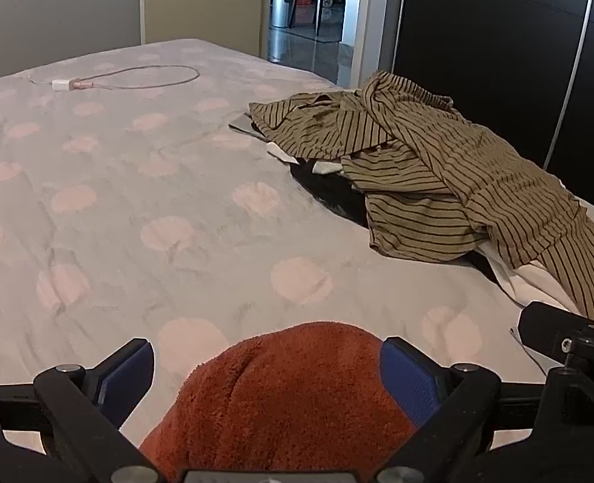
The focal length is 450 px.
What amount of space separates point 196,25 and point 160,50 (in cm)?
89.1

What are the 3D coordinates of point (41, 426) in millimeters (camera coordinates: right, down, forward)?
(-57, 43, 85)

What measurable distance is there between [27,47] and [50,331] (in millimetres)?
1740

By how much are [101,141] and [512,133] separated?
57.12 inches

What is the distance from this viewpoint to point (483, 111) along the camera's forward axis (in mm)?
1608

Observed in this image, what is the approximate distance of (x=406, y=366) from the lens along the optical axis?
118 millimetres

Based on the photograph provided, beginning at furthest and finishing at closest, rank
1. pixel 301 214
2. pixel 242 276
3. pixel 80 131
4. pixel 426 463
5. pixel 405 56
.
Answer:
pixel 405 56
pixel 80 131
pixel 301 214
pixel 242 276
pixel 426 463

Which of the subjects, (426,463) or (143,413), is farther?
(143,413)

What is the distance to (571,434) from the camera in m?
0.063

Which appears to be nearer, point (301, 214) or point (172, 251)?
point (172, 251)

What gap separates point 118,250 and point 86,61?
928 mm

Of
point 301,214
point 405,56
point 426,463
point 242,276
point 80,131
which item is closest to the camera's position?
point 426,463

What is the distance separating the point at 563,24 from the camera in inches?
48.95

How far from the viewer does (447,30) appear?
156.9 cm

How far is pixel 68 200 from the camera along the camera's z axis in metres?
0.578

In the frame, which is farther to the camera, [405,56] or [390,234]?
[405,56]

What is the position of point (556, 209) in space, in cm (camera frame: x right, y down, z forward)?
(34.2, -4.0, 52.2)

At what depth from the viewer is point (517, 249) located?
497 mm

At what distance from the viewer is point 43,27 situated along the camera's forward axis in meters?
1.560

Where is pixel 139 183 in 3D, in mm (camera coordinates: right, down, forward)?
(-230, -86, 631)

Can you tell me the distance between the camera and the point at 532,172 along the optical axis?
1.892 ft

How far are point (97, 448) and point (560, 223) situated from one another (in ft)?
1.925

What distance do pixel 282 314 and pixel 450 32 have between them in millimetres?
1549
